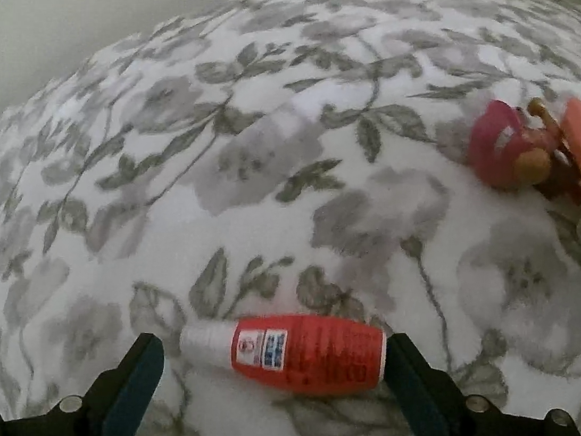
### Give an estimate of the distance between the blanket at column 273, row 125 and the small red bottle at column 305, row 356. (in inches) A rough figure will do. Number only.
5

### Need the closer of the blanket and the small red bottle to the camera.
small red bottle

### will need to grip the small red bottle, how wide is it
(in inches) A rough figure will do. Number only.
1

